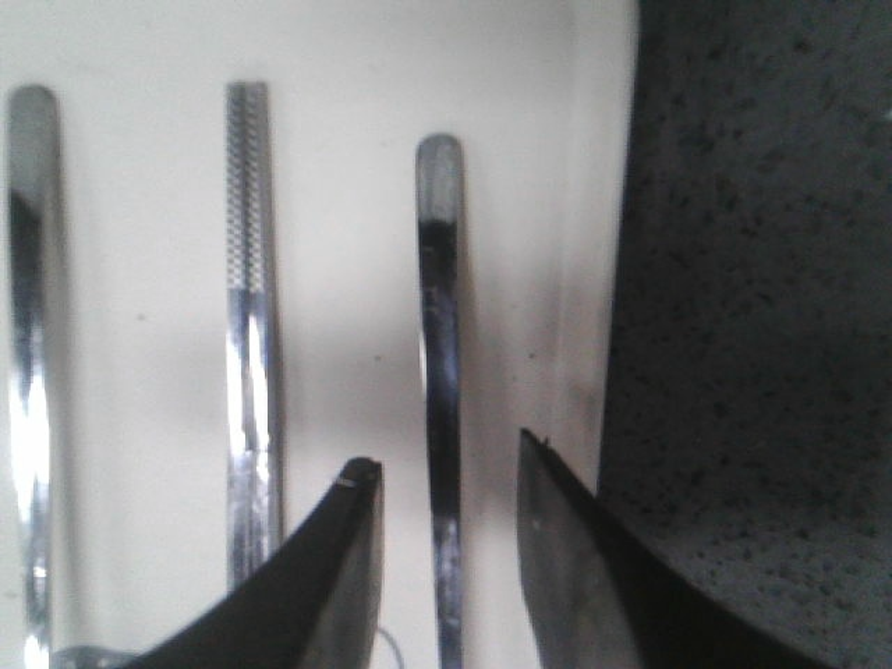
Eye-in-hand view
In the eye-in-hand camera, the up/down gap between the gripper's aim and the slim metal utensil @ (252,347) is 1.2 cm up.
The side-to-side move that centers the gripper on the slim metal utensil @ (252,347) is 4.4 cm left.
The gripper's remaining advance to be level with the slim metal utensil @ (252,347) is 4.0 cm.
